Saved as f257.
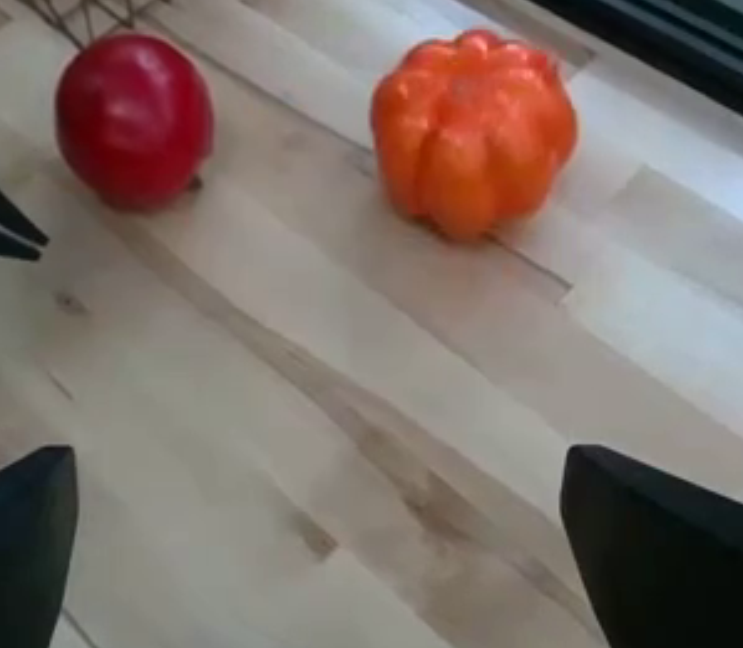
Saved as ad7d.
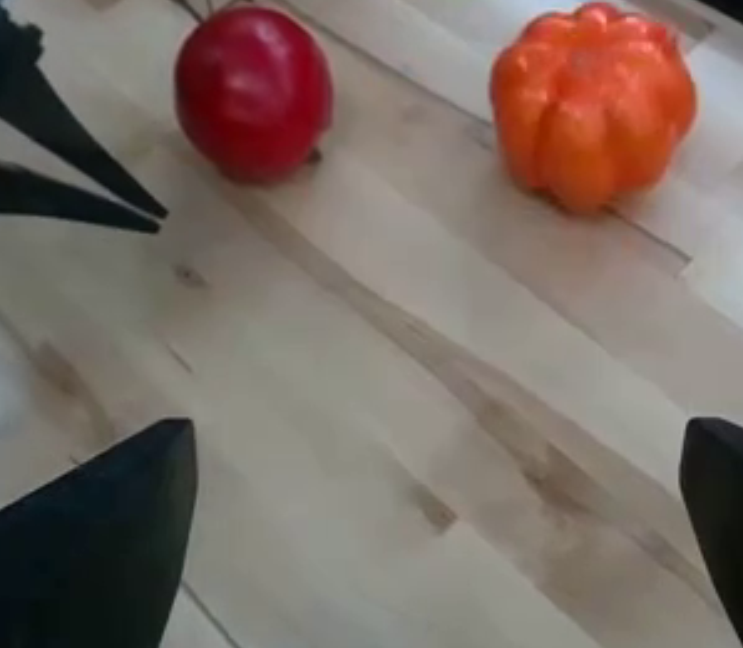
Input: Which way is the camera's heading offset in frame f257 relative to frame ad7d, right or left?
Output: Right.
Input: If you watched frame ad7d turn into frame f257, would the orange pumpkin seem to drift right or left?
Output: Left.
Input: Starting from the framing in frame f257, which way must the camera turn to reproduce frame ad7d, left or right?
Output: Left.
